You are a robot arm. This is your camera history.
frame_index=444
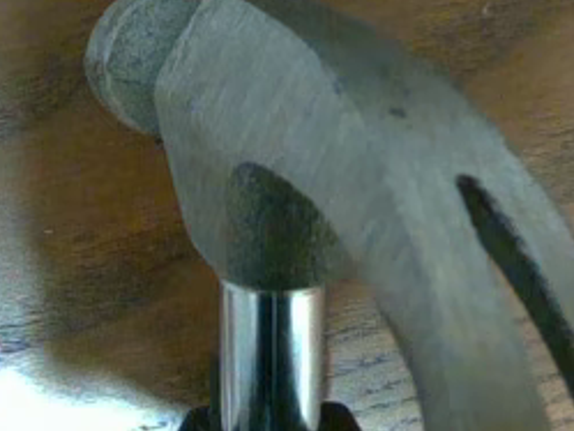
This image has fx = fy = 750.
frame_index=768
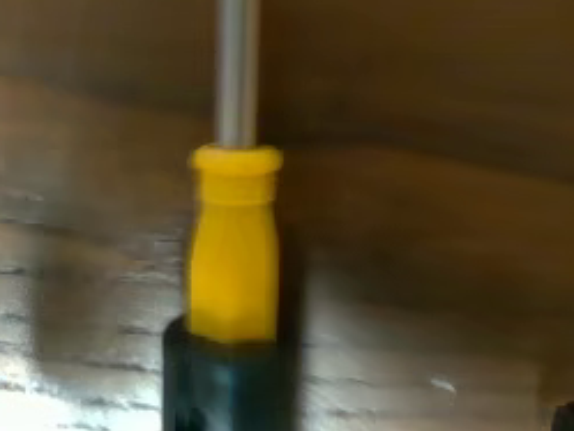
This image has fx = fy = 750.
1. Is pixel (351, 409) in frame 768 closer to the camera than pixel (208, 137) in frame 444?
no
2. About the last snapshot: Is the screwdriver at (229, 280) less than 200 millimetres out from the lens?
yes
